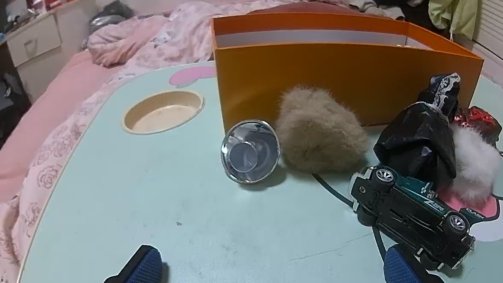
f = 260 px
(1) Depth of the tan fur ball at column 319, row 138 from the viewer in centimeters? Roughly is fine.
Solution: 14 centimetres
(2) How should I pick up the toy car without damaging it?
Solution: Grip it gently by the sides of its body and avoid squeezing the wheels.
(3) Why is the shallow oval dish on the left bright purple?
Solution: It isn't purple; the oval dish is a pale cream or beige colour.
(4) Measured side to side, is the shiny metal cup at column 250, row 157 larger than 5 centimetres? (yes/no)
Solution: no
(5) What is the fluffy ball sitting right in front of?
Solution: The orange box.
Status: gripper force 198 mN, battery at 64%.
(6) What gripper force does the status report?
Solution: 198 mN
